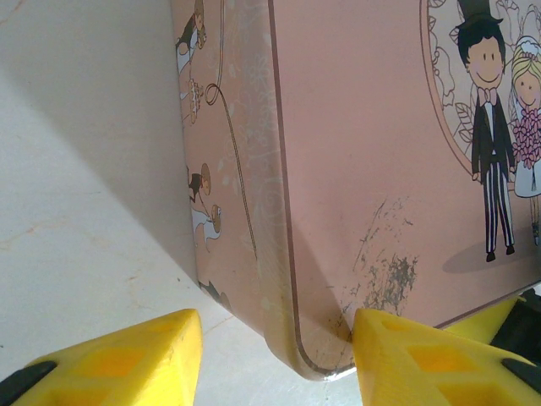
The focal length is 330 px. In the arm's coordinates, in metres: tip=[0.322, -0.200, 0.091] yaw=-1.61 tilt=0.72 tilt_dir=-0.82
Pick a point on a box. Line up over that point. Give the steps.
Box: at (355, 152)
Spot straight below the gripper: (276, 326)
Gap right in the image ≈ 0.025 m
Gap up in the image ≈ 0.050 m
Image right, in the arm's axes = (cos(yaw), sin(yaw)) = (cos(-1.61), sin(-1.61)) = (-0.039, -0.999)
Image up, in the arm's axes = (-sin(yaw), cos(yaw)) = (0.999, -0.039)
Move = gap right * image right + gap up * image up = 0.025 * (-0.039, -0.999) + 0.050 * (0.999, -0.039) = (0.049, -0.027) m
New position = tip + move = (0.322, -0.200) + (0.049, -0.027) = (0.371, -0.227) m
Distance to move = sqrt(0.049^2 + (-0.027)^2) = 0.056 m
Lined up before the move (within 0.02 m)? 0.056 >= 0.02, so no
